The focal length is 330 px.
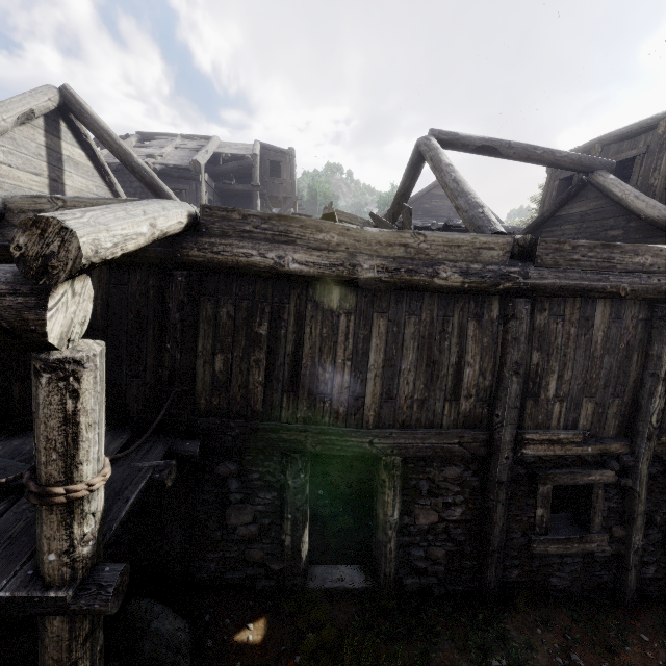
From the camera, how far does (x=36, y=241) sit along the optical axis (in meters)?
2.08

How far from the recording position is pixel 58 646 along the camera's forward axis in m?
2.58

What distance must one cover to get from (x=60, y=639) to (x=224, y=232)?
162 inches

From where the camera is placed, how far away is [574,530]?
5574 mm

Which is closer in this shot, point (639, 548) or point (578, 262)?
point (578, 262)

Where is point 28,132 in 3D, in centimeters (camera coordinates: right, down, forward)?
(-674, -443, 737)

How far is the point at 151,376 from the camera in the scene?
4.54 metres

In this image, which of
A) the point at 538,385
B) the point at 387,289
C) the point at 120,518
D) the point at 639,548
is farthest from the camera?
the point at 639,548

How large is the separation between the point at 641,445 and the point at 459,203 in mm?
5013

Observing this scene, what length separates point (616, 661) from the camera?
15.7 ft

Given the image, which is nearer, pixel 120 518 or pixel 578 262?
pixel 120 518

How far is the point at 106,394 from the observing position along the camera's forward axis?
4523mm

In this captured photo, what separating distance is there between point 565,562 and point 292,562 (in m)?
4.54

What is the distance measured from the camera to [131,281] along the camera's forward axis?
432cm

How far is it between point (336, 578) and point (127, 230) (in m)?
5.77

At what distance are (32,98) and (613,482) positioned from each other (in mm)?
13427

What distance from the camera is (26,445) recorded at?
4125 mm

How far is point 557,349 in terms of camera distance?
5.02 metres

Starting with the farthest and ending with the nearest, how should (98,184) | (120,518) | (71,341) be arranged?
(98,184) > (120,518) > (71,341)

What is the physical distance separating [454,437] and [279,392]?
8.86ft

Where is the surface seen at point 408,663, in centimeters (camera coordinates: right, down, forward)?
(100, 440, 443)

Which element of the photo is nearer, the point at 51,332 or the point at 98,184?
the point at 51,332

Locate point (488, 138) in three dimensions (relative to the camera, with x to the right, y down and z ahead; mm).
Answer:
(4135, -5159, 8852)
